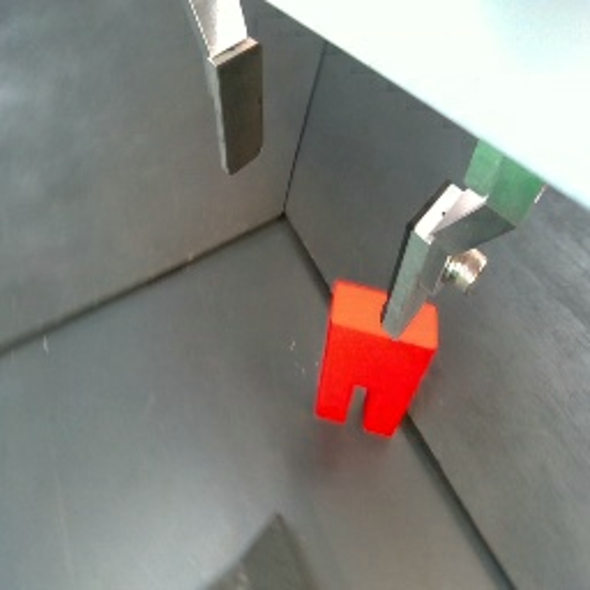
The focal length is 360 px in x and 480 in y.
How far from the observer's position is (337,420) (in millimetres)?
290

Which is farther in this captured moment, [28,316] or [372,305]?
[28,316]

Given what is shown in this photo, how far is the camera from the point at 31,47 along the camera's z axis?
292 mm

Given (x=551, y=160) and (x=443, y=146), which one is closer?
(x=551, y=160)

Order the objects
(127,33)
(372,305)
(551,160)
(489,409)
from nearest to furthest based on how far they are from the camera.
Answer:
(551,160), (372,305), (489,409), (127,33)

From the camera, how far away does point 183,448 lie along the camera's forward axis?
0.277m

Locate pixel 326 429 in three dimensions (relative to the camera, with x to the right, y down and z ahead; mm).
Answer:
(30, 79, 288)

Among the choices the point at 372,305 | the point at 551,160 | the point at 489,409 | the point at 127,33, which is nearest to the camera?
the point at 551,160

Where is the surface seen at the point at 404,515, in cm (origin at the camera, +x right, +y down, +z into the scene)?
(8.4, 11.8, 26.0)

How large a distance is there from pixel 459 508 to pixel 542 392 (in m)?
0.085

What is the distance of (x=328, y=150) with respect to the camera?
1.192 ft

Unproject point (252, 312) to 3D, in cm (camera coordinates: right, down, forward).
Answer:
(-3.3, 1.0, 33.8)

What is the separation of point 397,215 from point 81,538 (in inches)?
11.88

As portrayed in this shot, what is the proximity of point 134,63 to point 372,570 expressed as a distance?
14.27 inches

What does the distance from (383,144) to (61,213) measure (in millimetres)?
288

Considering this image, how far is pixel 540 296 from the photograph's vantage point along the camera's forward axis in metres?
0.243

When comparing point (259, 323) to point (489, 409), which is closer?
point (489, 409)

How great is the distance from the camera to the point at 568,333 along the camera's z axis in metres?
0.232

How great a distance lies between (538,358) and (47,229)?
1.271 ft

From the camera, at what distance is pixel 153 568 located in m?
0.239

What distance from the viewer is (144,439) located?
279 millimetres

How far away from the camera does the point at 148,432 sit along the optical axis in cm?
28.1

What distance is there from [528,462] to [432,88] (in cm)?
23.7
